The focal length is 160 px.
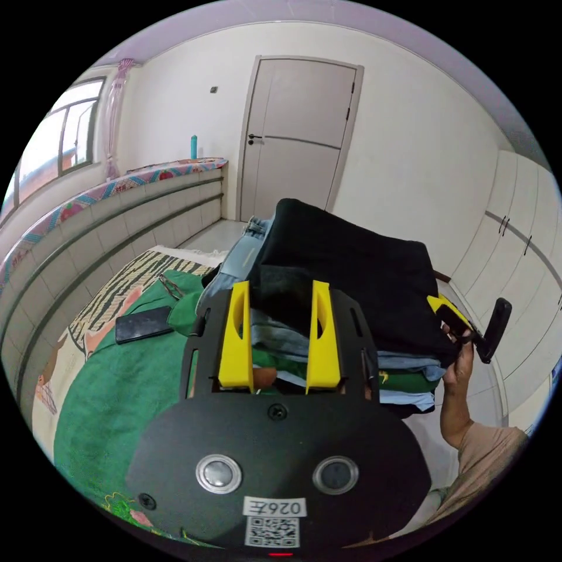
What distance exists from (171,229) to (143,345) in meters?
1.350

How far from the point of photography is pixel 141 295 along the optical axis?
46.3 cm

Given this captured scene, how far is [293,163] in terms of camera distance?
1.485 metres

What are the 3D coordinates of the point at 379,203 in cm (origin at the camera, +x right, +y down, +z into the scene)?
(96.5, -83.1, 137.2)

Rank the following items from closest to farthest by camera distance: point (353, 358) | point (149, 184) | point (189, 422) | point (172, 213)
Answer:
point (189, 422) → point (353, 358) → point (149, 184) → point (172, 213)

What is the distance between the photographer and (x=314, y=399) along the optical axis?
50 mm

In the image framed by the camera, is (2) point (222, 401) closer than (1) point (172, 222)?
Yes

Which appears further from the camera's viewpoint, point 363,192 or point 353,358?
point 363,192

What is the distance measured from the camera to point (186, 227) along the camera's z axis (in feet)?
4.861

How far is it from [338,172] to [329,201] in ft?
1.133

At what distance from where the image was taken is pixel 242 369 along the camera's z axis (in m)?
0.066

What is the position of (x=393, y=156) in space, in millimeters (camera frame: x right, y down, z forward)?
(1051, -1241, 1060)

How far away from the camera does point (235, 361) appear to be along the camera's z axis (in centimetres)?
6.9

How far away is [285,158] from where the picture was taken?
1461 millimetres

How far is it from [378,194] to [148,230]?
2.132 meters

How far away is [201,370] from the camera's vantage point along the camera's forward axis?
2.47 inches

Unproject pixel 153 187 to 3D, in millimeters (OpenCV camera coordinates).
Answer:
(-1012, -767, 904)

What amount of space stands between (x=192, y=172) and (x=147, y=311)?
1502 millimetres

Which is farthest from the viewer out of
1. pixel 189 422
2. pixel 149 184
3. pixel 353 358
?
pixel 149 184

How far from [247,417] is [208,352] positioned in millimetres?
37

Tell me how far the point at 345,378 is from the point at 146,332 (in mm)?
530

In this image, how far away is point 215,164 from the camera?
4.791 feet

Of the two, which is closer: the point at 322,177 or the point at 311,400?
the point at 311,400
